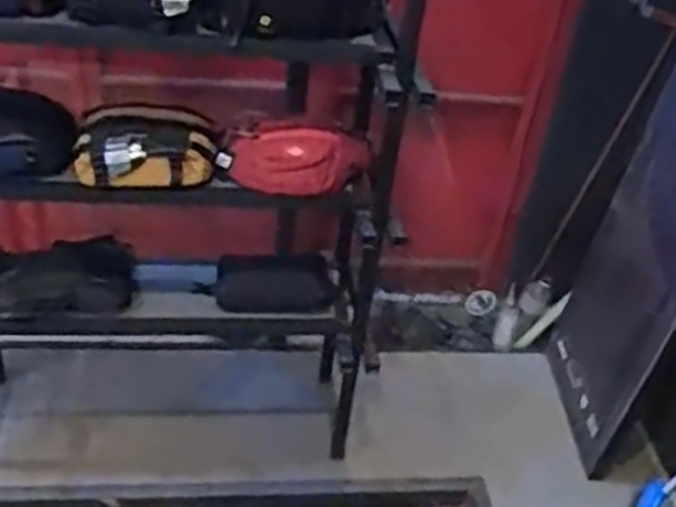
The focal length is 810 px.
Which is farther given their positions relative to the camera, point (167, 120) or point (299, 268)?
point (299, 268)

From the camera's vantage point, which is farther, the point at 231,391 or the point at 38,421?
the point at 231,391

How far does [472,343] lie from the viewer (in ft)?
7.723

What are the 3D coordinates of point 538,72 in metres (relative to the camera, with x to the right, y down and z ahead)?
(0.530, -0.475, 2.180)

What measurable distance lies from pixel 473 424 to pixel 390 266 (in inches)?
23.70

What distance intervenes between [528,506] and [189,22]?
1320 mm

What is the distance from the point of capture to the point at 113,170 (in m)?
1.461

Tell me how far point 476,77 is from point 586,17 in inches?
12.53

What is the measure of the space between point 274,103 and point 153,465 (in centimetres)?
101.2

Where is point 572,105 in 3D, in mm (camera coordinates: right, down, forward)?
(631, -395, 2208)

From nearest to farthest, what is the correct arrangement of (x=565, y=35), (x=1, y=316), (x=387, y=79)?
(x=387, y=79) → (x=1, y=316) → (x=565, y=35)

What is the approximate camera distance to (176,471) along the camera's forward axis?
1885 millimetres

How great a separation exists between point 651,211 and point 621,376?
1.277ft

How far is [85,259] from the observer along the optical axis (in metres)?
1.762

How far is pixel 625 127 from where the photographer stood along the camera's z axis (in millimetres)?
2183

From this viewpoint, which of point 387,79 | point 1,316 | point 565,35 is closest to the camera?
point 387,79

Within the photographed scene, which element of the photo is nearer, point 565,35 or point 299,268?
point 299,268

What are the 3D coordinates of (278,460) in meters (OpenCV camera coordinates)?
(-0.142, 0.494, 1.913)

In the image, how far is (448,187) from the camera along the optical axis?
2417mm

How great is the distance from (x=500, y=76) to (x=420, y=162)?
1.125 ft

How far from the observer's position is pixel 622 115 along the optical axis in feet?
7.139

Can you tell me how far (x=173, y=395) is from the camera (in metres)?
2.251

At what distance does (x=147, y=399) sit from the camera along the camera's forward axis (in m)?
2.219
